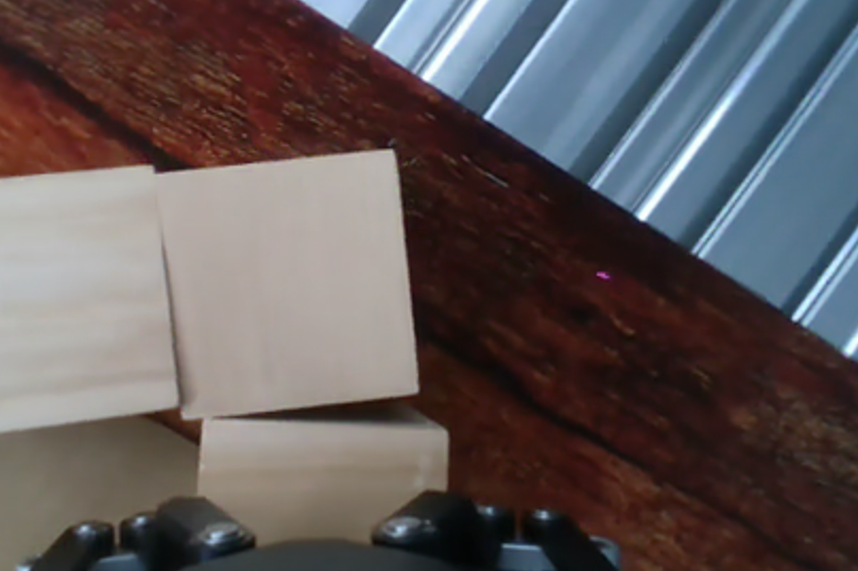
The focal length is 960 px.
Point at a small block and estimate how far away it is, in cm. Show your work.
Location: (285, 230)
Endpoints: (275, 161), (302, 406)
Size in pixels = sqrt((302 - 275)^2 + (406 - 161)^2) = 246 px
Actual size ≈ 5.9 cm
Distance = focal length * actual size / size in pixels = 960 * 5.9 / 246 = 23.0 cm
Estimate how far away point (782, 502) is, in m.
0.304
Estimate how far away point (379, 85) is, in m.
0.289
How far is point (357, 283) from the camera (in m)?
0.231
